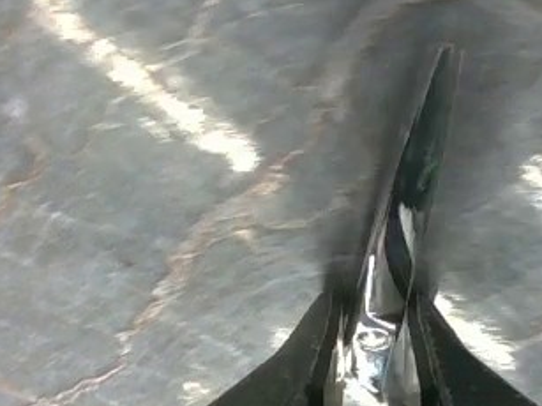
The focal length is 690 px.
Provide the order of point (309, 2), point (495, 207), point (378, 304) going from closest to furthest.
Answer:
point (309, 2)
point (495, 207)
point (378, 304)

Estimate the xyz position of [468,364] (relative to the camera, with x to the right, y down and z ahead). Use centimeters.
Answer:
(2.9, 2.4, 9.8)

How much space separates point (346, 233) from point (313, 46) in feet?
0.138

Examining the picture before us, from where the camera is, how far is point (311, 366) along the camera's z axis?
101 millimetres

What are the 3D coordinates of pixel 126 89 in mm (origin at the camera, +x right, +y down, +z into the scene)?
(-23, -18, 117)

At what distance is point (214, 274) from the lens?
0.493 feet

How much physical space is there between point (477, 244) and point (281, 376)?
52 millimetres

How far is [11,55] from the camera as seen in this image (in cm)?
11.7

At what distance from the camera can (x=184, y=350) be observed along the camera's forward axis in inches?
6.90

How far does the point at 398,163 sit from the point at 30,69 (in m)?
0.062

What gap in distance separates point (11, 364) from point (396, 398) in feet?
0.335

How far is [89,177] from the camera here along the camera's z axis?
0.443ft

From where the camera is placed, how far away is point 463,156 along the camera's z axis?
4.48 inches

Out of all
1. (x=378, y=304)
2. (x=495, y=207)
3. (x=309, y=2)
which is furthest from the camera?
(x=378, y=304)

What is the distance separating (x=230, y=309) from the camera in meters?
0.159

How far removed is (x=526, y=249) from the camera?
0.127m

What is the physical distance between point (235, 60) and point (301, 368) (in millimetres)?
48

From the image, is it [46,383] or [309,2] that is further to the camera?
[46,383]

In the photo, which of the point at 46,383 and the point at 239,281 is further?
the point at 46,383

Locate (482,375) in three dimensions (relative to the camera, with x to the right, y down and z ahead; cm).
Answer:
(3.0, 2.4, 9.3)

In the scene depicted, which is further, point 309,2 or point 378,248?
point 378,248

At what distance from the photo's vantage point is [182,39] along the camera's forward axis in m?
0.108

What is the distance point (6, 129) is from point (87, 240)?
0.030 m
